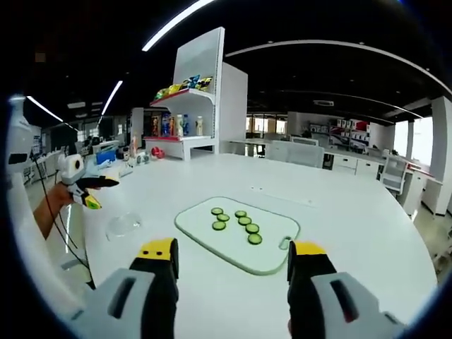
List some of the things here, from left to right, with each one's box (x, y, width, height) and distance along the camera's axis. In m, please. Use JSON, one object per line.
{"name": "white display shelf", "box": [150, 89, 65, 25], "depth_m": 1.228}
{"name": "white cutting board", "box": [175, 197, 125, 78], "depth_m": 0.279}
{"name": "green cucumber slice", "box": [211, 208, 12, 7], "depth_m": 0.395}
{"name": "green cucumber slice", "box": [212, 221, 14, 10], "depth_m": 0.334}
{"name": "green cucumber slice", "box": [217, 214, 13, 8], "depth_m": 0.368}
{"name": "green cucumber slice", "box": [234, 210, 13, 8], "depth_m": 0.385}
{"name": "green cucumber slice", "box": [238, 217, 14, 9], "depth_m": 0.355}
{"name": "green cucumber slice", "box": [246, 223, 13, 11], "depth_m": 0.326}
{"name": "green cucumber slice", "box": [248, 234, 15, 11], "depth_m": 0.291}
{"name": "white office chair", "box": [266, 141, 58, 27], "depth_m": 1.026}
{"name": "white office chair", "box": [291, 136, 28, 10], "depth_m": 2.089}
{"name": "white drawer cabinet", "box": [333, 155, 24, 15], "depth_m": 1.770}

